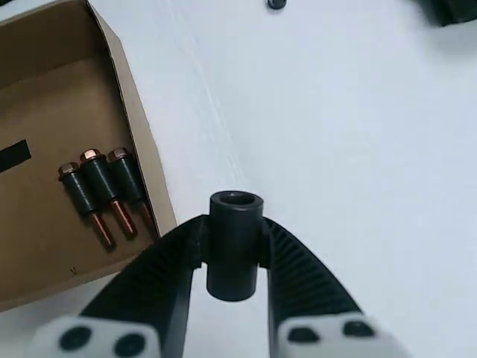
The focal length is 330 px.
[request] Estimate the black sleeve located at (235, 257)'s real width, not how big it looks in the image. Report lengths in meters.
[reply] 0.021 meters
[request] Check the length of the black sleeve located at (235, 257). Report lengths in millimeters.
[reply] 44 millimeters
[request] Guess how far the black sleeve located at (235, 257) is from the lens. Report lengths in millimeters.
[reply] 128 millimeters
